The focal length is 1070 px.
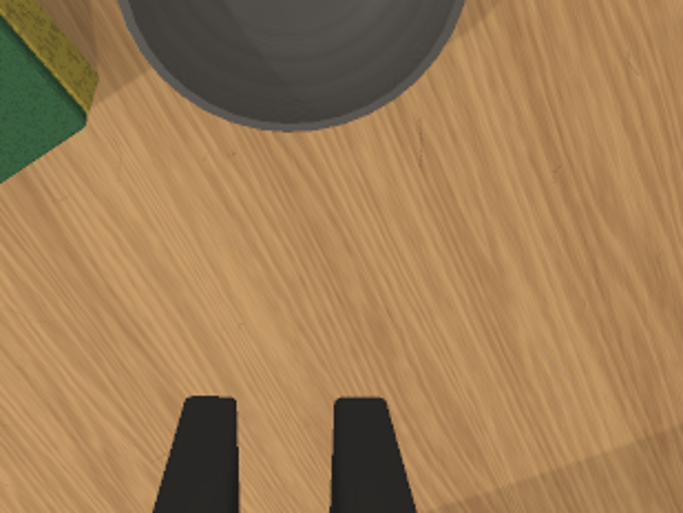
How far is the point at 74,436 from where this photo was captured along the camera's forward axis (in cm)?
45.6

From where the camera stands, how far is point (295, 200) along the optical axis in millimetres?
394

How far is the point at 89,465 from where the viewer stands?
1.529 ft

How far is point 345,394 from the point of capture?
0.45 meters

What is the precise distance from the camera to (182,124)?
0.37 meters

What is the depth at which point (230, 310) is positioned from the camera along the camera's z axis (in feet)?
1.38

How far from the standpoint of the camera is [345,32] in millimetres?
351

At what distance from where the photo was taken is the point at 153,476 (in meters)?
0.47
